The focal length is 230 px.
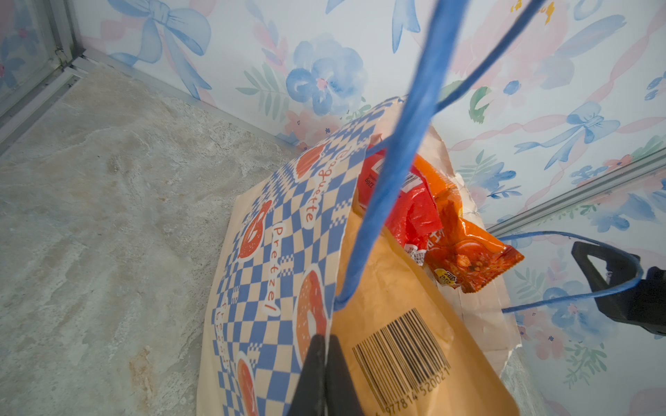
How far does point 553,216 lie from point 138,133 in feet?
3.66

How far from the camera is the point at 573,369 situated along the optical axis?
627 millimetres

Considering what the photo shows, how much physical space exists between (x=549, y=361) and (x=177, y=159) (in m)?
1.05

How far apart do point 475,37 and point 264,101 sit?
0.39m

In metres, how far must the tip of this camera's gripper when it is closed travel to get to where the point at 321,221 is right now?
0.05

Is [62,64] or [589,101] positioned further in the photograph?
[589,101]

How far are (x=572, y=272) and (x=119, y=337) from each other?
1040 mm

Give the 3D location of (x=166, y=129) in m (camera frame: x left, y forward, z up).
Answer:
(0.266, 0.381, 0.125)

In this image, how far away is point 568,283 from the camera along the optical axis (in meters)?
0.69

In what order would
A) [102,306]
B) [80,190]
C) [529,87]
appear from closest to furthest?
[102,306] → [80,190] → [529,87]

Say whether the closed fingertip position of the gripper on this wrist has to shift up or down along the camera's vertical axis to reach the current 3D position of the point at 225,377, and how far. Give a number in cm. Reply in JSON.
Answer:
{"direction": "down", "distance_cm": 7.4}

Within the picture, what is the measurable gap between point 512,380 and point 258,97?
858mm

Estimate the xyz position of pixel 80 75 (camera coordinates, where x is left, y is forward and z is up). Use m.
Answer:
(0.377, 0.353, 0.193)

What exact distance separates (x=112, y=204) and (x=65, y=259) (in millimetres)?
73

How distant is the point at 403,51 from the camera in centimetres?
40.5

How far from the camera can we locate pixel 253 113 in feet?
1.62

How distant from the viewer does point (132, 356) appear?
0.802 ft

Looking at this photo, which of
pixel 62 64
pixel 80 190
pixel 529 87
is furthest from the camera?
pixel 529 87

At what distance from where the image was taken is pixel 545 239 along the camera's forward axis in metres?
0.77

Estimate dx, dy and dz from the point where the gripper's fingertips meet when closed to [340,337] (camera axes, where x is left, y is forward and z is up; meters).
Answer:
(-0.005, 0.017, -0.007)

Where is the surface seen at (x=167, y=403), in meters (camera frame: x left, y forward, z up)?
(0.170, 0.243, -0.189)

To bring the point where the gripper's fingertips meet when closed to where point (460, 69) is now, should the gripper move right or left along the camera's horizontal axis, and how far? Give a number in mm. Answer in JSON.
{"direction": "right", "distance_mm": 244}

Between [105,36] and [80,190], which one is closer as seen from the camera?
[80,190]

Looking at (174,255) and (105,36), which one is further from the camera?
(105,36)

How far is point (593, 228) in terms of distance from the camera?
674 millimetres

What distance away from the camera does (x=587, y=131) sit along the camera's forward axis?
0.55 m

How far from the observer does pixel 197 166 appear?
14.98 inches
